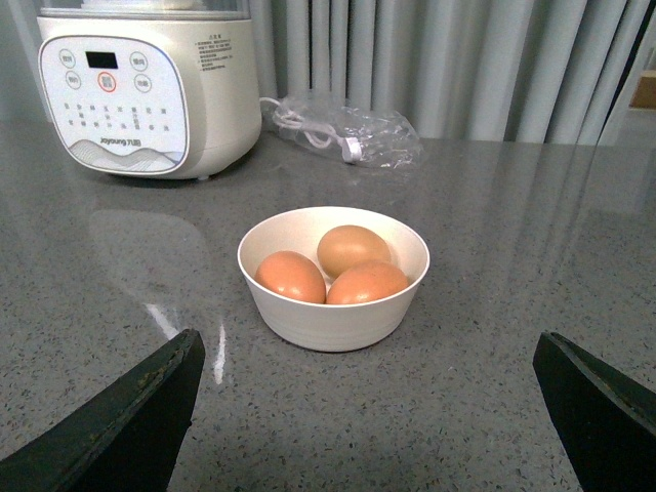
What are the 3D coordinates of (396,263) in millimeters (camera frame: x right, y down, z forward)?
(46, 9, 281)

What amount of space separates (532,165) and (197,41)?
1.431 feet

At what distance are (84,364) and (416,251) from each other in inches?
8.23

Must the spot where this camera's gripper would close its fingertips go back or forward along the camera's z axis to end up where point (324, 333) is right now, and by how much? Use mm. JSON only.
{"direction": "forward", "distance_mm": 122}

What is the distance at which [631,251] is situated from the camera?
351 millimetres

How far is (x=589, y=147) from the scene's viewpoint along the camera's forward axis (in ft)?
2.015

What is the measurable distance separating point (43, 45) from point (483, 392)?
1.539ft

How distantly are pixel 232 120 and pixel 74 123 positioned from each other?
0.516 feet

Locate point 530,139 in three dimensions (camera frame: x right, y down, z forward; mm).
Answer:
(321, -177, 646)

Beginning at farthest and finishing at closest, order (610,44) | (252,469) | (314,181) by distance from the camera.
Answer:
(610,44) > (314,181) > (252,469)

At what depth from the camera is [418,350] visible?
24.5 cm

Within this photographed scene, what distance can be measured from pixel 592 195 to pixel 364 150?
0.269 meters

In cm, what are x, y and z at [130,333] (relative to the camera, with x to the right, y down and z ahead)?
(-12.3, 5.1, 25.3)

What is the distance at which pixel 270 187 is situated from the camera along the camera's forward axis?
0.464 meters

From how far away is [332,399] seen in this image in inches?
8.40

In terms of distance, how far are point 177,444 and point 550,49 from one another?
683 mm

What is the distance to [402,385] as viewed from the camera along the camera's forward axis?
0.221 meters

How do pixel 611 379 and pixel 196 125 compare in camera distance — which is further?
pixel 196 125

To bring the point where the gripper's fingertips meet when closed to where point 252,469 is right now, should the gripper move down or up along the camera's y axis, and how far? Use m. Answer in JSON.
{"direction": "down", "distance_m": 0.075}

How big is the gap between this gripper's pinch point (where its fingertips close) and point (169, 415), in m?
0.046

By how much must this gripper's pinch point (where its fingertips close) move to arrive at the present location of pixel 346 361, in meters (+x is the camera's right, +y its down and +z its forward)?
(0.003, 0.041, 0.135)

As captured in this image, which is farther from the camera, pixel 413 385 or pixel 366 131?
pixel 366 131

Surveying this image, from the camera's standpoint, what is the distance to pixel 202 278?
305mm

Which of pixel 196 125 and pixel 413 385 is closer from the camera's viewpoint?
pixel 413 385

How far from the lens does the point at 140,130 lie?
15.86 inches

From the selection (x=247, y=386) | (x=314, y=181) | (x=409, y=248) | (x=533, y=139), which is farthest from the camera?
(x=533, y=139)

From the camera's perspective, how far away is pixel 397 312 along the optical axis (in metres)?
0.231
